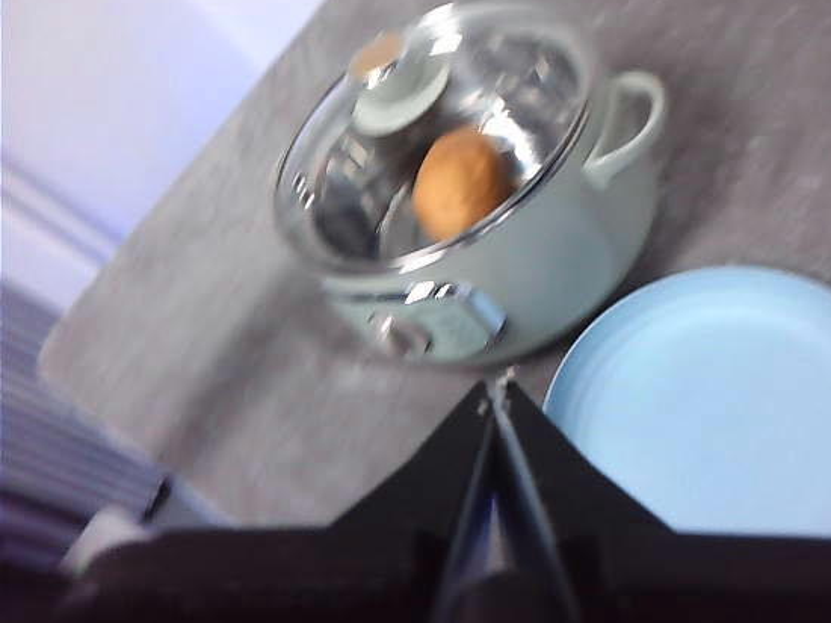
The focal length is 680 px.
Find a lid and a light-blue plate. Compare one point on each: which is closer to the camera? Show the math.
Lid: at (499, 65), depth ~ 48.5 cm
Light-blue plate: at (741, 396), depth ~ 38.9 cm
Compare the depths: 38.9 < 48.5
Closer: light-blue plate
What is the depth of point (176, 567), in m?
0.054
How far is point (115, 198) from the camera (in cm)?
131.3
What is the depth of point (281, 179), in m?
0.495
